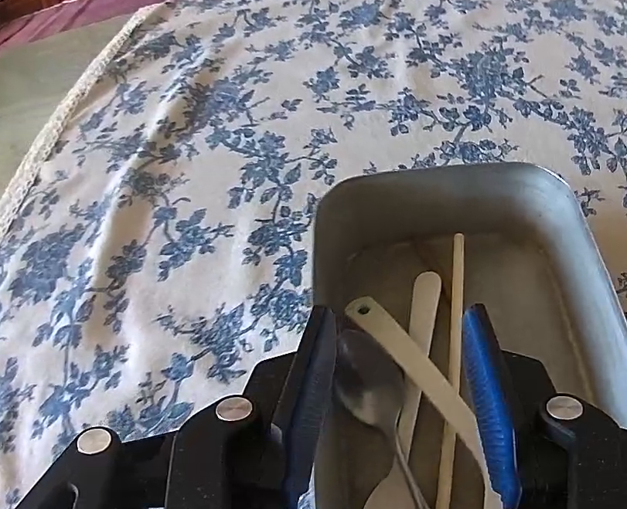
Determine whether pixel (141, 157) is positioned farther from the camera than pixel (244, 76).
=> nope
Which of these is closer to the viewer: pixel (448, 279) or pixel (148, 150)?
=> pixel (448, 279)
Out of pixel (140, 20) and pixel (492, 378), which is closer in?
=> pixel (492, 378)
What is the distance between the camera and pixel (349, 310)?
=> 228 millimeters
